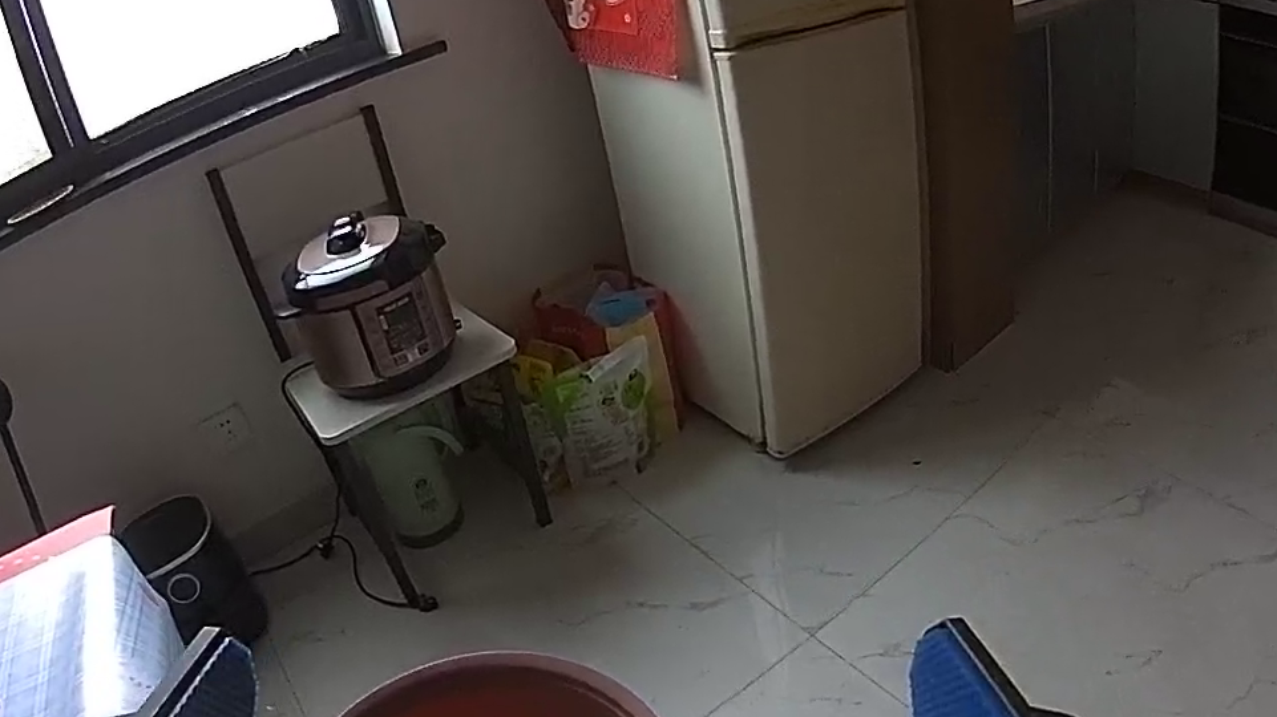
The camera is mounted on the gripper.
Suppose the arm on whichever side of the frame is closer handles the pressure cooker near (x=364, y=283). Is that the left-side arm? -> yes
If a claw at its widest opening fit the fridge near (x=763, y=174) with no room to spare, could it pick up the pressure cooker? -> yes
If each had a box made to fit it snugly and you swapped their boxes, which would not fit in its new box, the pressure cooker or the fridge near (x=763, y=174)? -> the fridge
Suppose the pressure cooker gets nudged to the right in the picture; would it end up more centred? -> yes
